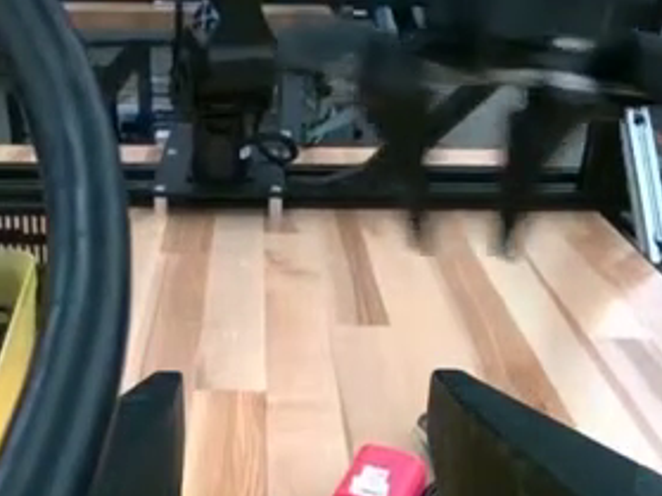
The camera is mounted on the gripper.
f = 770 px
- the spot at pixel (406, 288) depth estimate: 606 mm.
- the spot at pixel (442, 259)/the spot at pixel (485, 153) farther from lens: The spot at pixel (485, 153).
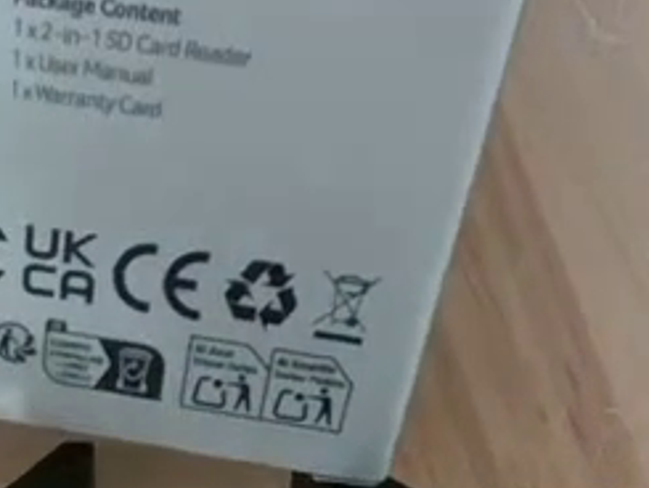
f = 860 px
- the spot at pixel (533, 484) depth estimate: 127 mm.
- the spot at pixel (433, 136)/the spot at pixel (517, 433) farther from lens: The spot at pixel (517, 433).
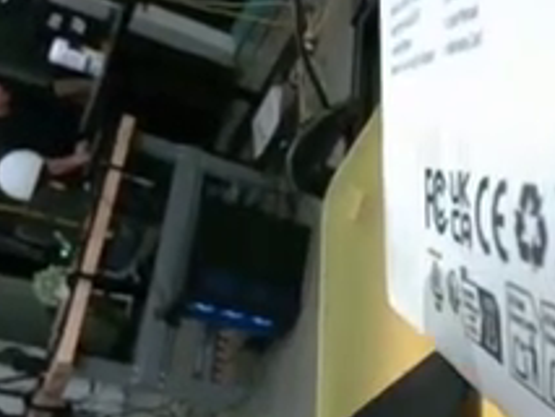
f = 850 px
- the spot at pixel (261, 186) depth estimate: 3946 mm.
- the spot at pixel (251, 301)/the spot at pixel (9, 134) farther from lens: The spot at pixel (9, 134).
